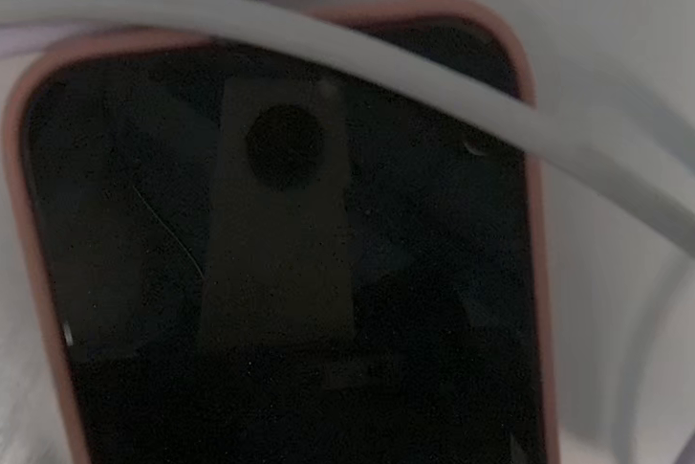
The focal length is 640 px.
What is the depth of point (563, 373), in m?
0.115
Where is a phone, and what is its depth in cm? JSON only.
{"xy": [284, 237], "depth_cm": 9.9}
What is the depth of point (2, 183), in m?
0.093
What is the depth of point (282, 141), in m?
0.097
